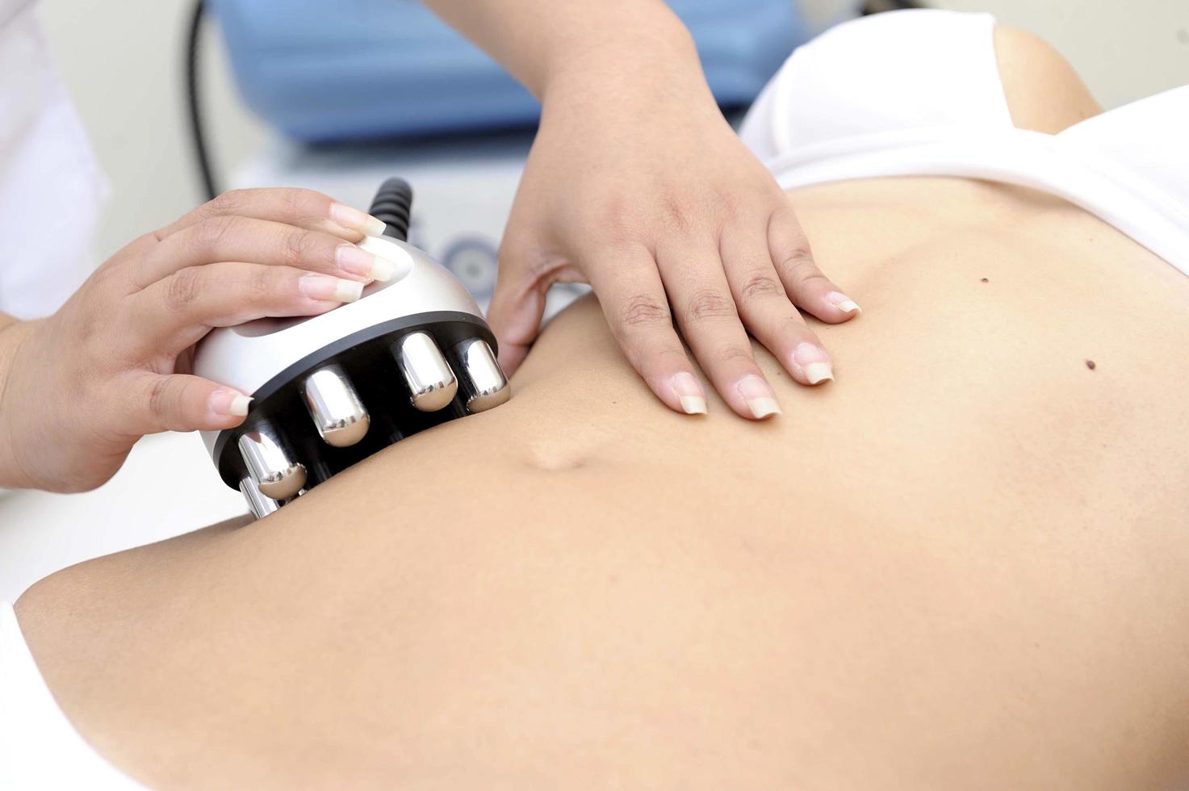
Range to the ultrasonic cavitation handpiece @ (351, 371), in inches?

The ultrasonic cavitation handpiece @ (351, 371) has a depth from the camera of 17.4 inches.

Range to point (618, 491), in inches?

Point (618, 491) is at a depth of 17.1 inches.

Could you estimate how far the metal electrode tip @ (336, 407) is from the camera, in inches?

From the look of it, the metal electrode tip @ (336, 407) is 16.9 inches from the camera.

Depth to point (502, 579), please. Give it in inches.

From where the picture was taken, point (502, 579) is about 15.9 inches away.

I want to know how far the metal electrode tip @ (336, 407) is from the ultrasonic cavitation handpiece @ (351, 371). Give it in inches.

The 3D distance between the metal electrode tip @ (336, 407) and the ultrasonic cavitation handpiece @ (351, 371) comes to 0.7 inches.

